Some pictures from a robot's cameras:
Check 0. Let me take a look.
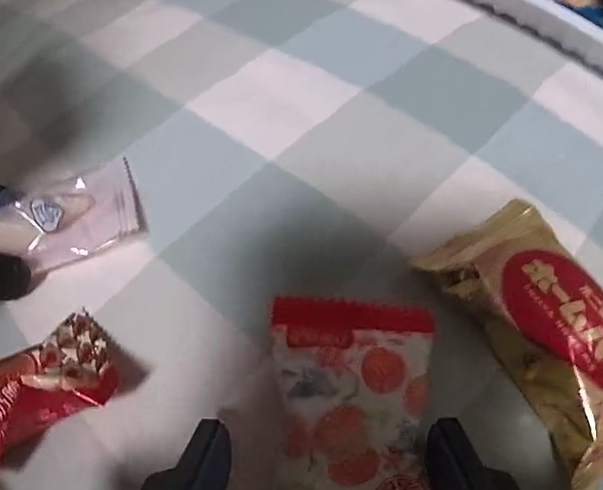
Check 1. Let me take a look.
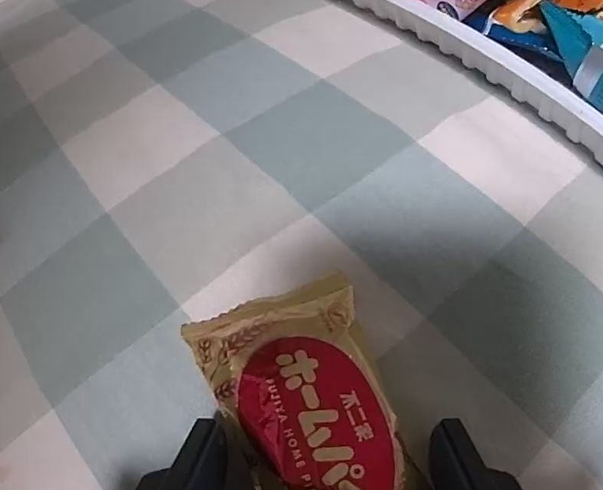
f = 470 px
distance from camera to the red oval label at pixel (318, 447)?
97 mm
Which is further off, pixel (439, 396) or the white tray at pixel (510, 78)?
the white tray at pixel (510, 78)
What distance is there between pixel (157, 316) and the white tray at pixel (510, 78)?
161 mm
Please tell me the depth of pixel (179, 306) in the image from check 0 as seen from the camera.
142 mm
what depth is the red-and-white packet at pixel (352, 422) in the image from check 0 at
109 mm
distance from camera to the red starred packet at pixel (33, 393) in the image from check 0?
109 mm
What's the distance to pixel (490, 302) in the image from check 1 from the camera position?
135 mm
